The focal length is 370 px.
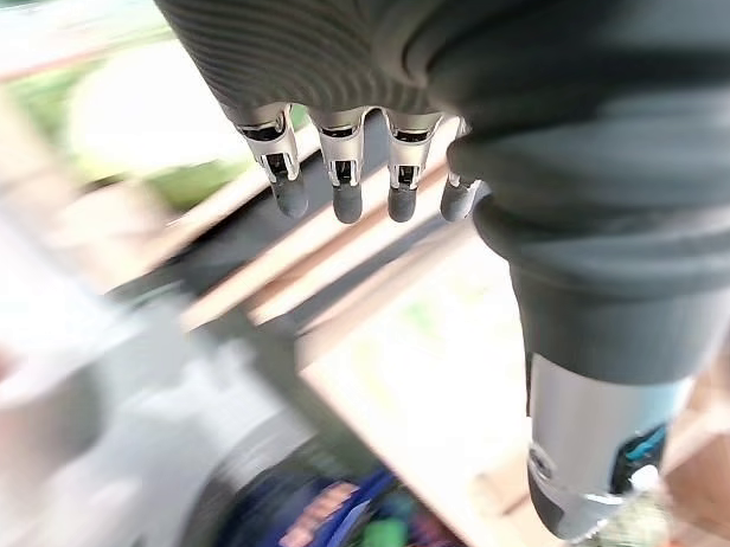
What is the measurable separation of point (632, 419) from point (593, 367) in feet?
0.04

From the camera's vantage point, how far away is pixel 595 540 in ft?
1.57

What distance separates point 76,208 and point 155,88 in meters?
0.09

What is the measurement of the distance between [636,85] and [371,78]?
5.0 centimetres

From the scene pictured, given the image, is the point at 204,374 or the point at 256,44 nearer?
the point at 256,44

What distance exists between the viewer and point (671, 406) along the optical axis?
6.3 cm

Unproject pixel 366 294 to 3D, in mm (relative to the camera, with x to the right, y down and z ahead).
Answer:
(1, 20, 353)

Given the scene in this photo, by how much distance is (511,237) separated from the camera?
0.204 feet

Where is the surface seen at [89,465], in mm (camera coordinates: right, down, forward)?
(-435, 305, 584)

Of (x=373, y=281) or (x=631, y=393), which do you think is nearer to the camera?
(x=631, y=393)

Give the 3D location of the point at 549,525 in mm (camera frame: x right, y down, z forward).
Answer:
(44, 60, 84)

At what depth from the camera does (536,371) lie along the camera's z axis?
71 mm

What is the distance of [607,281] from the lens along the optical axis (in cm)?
5.5

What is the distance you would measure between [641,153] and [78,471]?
2.571ft

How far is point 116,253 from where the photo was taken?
0.20m

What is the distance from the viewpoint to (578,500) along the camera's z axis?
7.3 centimetres

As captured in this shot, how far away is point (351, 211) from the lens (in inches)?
6.63

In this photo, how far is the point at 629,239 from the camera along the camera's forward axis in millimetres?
53

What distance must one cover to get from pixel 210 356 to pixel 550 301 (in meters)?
0.77

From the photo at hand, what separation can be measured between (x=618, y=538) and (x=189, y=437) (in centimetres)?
70.6

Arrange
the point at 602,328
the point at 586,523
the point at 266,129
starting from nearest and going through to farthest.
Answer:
the point at 602,328
the point at 586,523
the point at 266,129

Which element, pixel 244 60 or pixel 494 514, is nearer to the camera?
pixel 244 60

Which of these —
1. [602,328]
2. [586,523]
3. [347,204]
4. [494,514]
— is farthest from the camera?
[494,514]
